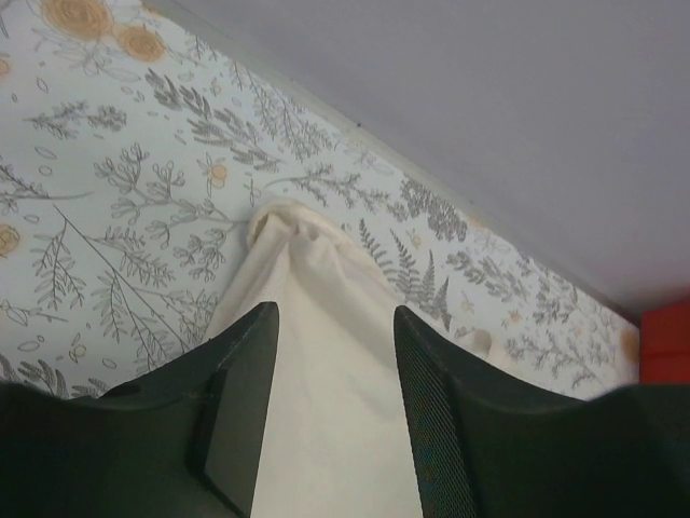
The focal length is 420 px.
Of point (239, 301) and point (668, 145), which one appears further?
point (668, 145)

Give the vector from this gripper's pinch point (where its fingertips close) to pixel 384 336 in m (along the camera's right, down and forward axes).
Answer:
(0.032, 0.030, 0.126)

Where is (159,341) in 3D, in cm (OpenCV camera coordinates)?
(-10.5, 4.7, 25.0)

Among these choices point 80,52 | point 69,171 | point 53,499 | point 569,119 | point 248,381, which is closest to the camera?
point 53,499

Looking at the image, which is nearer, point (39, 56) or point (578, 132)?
point (39, 56)

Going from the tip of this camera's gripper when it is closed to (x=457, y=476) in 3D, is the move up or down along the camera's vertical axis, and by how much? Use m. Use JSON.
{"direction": "down", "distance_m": 0.018}

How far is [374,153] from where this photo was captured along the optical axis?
372 mm

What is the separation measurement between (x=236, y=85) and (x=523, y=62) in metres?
0.21

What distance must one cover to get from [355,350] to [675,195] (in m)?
0.31

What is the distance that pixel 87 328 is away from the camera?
234 mm

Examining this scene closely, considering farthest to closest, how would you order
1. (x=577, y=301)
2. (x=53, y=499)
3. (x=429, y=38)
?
(x=577, y=301)
(x=429, y=38)
(x=53, y=499)

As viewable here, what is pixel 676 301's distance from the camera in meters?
0.48

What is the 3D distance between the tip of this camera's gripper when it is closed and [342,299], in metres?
0.11

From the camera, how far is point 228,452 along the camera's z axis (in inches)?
3.42

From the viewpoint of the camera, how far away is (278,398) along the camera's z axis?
27.2 centimetres

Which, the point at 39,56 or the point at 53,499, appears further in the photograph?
the point at 39,56

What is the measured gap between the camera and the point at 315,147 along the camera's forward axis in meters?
0.34

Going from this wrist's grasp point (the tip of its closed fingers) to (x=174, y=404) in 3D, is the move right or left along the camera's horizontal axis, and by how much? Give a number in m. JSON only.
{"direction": "left", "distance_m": 0.023}

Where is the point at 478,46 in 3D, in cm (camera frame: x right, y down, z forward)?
(10.1, -15.4, 29.9)

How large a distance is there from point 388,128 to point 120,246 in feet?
0.81

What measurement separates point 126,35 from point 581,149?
1.181ft

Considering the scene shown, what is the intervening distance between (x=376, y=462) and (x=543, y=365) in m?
0.21

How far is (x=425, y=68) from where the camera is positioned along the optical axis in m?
0.33

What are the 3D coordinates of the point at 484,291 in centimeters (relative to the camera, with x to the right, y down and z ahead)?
(13.8, 2.7, 39.2)

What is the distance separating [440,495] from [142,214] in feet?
0.80

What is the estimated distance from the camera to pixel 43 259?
0.23 metres

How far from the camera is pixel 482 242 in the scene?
0.41 m
